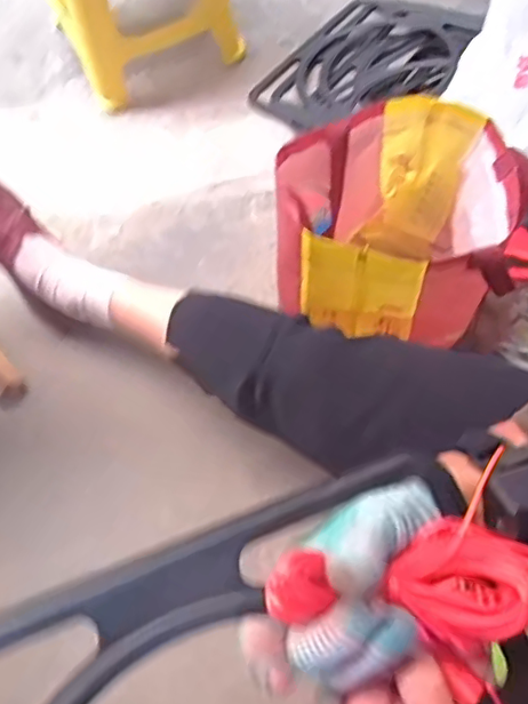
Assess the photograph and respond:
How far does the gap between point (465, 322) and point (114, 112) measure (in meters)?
0.730

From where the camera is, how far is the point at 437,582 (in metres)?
0.326

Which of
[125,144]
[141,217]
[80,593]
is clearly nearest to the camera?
[80,593]

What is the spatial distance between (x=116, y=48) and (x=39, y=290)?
463 mm

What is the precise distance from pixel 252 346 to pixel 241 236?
31.4cm

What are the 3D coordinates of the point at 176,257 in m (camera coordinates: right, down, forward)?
(-0.130, -0.142, 0.973)

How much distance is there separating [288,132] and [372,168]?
30.5 centimetres

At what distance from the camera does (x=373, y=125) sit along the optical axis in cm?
70.3

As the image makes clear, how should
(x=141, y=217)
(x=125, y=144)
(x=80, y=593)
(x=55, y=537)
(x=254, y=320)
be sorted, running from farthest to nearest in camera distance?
(x=125, y=144) > (x=141, y=217) > (x=55, y=537) > (x=254, y=320) > (x=80, y=593)

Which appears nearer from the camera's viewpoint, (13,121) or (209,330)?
(209,330)

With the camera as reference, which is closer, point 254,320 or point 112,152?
point 254,320

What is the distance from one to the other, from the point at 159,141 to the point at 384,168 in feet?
1.598

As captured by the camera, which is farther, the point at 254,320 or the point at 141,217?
the point at 141,217

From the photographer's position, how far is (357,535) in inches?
12.24

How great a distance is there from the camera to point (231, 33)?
1089mm

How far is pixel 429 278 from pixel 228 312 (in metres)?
0.226

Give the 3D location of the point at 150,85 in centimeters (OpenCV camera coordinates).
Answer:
(-20.6, -48.6, 117.7)

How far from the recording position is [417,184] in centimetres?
79.8

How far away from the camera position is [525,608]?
313 mm

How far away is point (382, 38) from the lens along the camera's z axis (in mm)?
1087

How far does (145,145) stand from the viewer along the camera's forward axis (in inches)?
44.38

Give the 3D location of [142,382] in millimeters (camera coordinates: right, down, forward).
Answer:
(-156, 38, 848)

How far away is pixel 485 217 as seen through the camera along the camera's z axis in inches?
26.53
